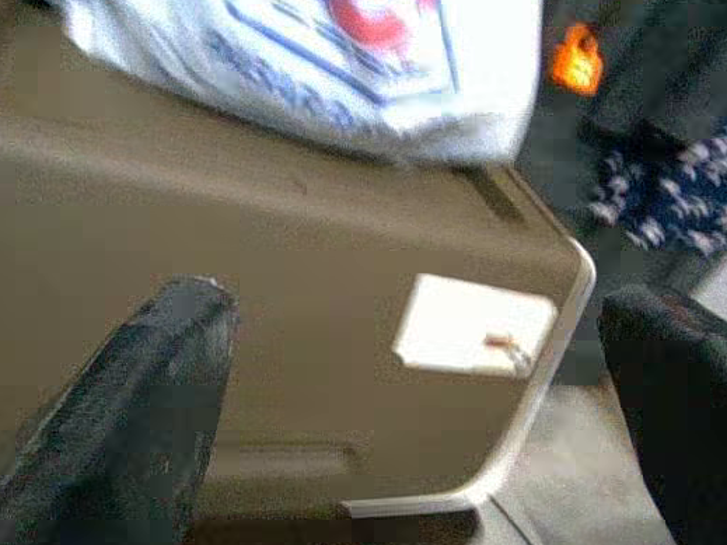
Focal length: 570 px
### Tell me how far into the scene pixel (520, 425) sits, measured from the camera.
0.40 metres.

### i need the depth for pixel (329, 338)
0.32 metres.

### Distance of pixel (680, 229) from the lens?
1.00 metres.

